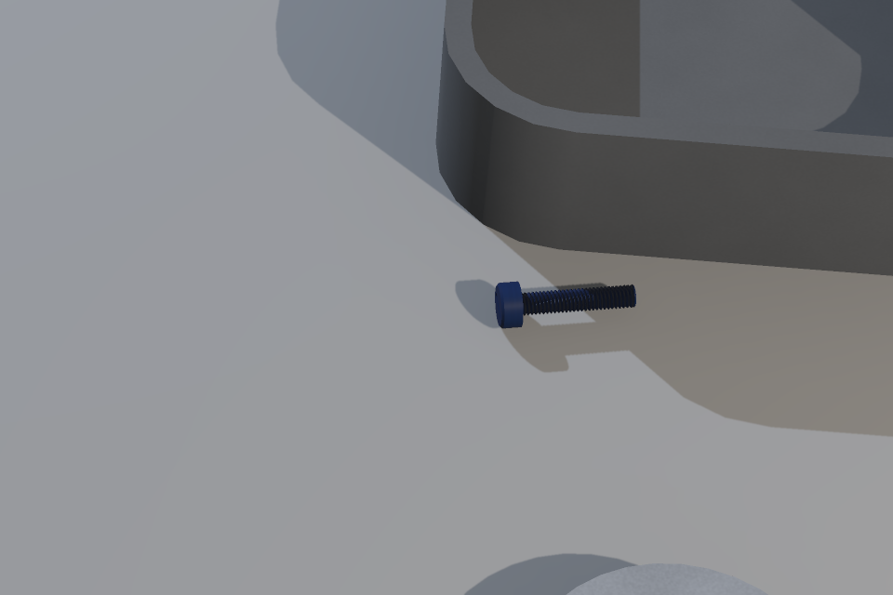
point column 366, row 267 depth (m): 0.542
the bolt at column 556, row 301 z distance from camera (m): 0.528
3D distance between point column 324, row 336 and the bolt at column 556, row 301 (m): 0.058
point column 324, row 336 distance to camera (m): 0.527
